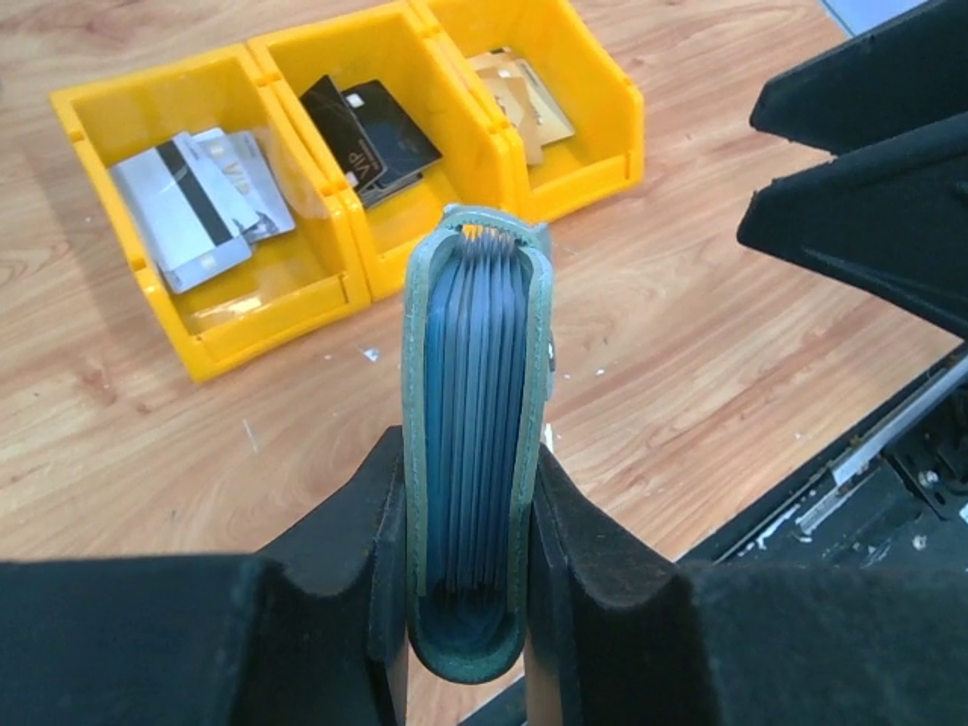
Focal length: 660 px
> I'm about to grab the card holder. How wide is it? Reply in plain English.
Close to 2 cm.
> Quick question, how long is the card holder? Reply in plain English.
Probably 8 cm.
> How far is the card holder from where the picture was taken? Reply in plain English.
Its depth is about 10 cm.
